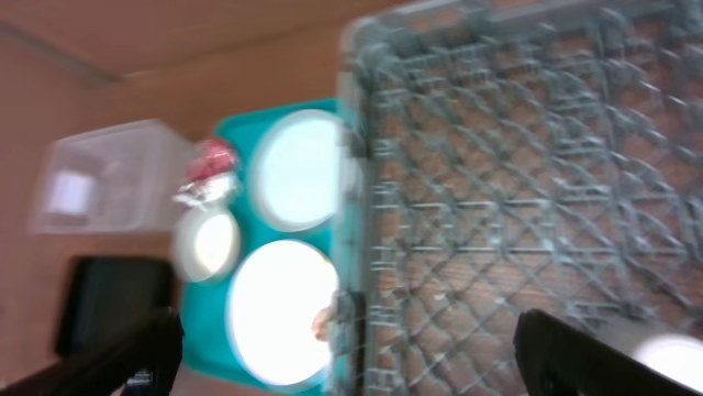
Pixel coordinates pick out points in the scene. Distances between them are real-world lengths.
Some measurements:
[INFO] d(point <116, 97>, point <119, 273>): 17.0 inches.
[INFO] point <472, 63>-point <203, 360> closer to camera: Point <472, 63>.
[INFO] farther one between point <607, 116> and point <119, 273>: Point <119, 273>.
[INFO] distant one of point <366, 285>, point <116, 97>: Point <116, 97>.
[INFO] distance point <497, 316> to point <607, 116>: 9.5 inches.
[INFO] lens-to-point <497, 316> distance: 14.9 inches.
